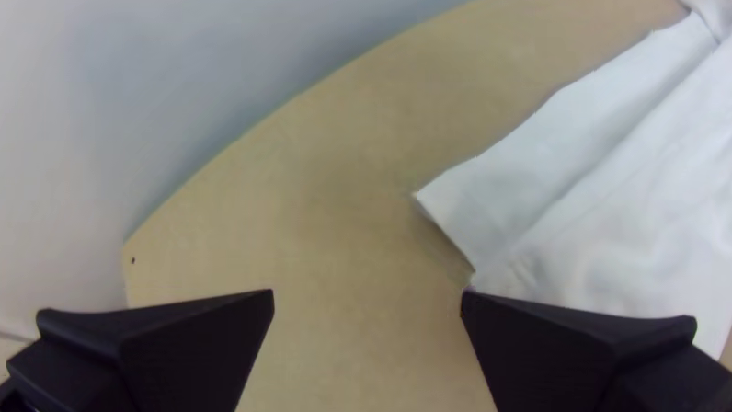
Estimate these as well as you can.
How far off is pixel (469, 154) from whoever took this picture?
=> Judging by eye, pixel (469, 154) is 7.4 inches from the camera.
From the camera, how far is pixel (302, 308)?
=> In this image, the depth of pixel (302, 308) is roughly 7.3 inches.
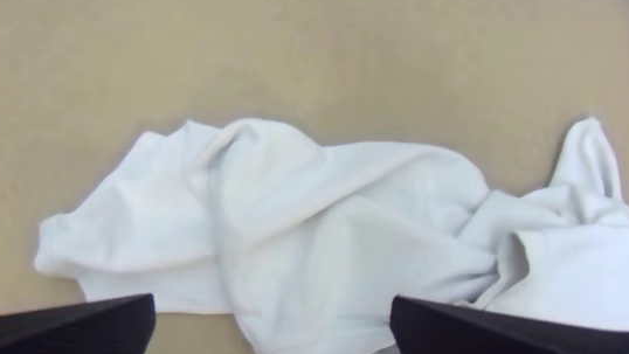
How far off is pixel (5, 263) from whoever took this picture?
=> Judging by eye, pixel (5, 263) is 9.0 inches from the camera.
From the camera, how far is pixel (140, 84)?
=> In this image, the depth of pixel (140, 84) is roughly 11.3 inches.
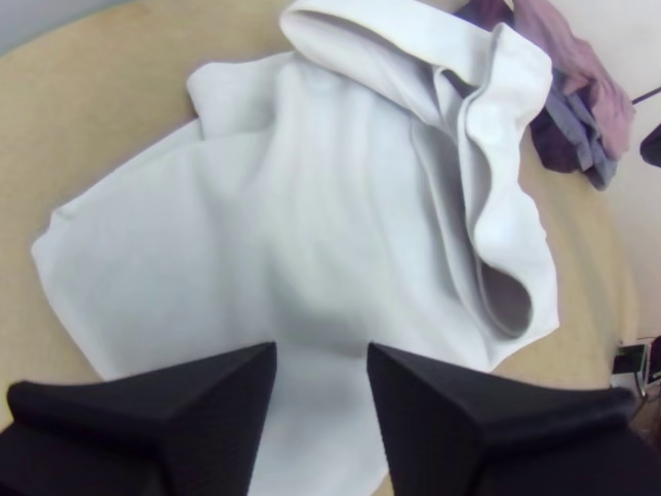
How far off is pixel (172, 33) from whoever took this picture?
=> Judging by eye, pixel (172, 33) is 7.5 inches from the camera.
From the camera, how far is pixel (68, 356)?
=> In this image, the depth of pixel (68, 356) is roughly 5.0 inches.
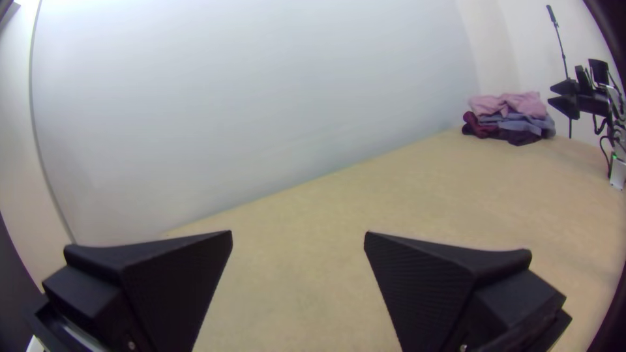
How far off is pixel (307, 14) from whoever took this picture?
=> Judging by eye, pixel (307, 14) is 20.0 inches from the camera.
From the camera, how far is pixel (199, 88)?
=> In this image, the depth of pixel (199, 88) is roughly 19.1 inches.
